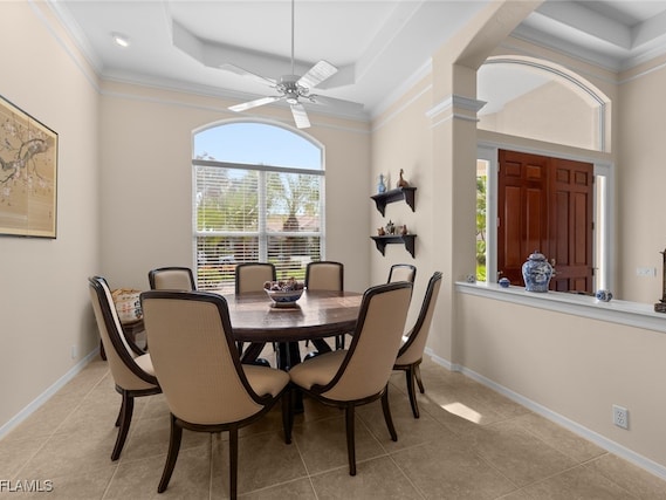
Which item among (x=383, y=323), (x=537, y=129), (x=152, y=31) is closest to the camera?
(x=383, y=323)

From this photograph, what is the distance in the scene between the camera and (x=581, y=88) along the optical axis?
371 centimetres

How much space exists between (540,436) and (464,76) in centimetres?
303

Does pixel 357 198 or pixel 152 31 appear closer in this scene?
pixel 152 31

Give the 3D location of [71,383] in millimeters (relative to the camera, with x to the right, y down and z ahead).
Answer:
(-2289, 1175, 2919)

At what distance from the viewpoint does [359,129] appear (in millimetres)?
4909

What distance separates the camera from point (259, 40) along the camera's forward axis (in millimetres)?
3571

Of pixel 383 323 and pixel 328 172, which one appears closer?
pixel 383 323

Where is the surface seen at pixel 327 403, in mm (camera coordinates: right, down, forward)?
(-30, 862, 1802)

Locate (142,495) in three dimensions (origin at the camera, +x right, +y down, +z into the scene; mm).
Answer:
(-924, 1196, 1598)

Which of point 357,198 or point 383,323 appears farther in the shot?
point 357,198

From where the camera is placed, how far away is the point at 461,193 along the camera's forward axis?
3.00 m

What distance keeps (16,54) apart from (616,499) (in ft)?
14.6

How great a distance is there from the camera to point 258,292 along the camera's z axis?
330 cm

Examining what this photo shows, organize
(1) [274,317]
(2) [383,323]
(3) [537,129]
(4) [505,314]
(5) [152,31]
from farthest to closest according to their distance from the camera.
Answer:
1. (3) [537,129]
2. (5) [152,31]
3. (4) [505,314]
4. (1) [274,317]
5. (2) [383,323]

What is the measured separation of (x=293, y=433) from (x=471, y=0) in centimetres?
357

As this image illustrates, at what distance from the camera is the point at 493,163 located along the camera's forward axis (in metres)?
3.37

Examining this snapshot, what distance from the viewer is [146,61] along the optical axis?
142 inches

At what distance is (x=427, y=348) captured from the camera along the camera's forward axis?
3.49 meters

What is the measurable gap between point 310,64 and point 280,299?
10.4 ft

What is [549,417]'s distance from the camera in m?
2.18

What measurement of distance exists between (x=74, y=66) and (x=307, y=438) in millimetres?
3878

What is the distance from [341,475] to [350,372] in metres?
0.55
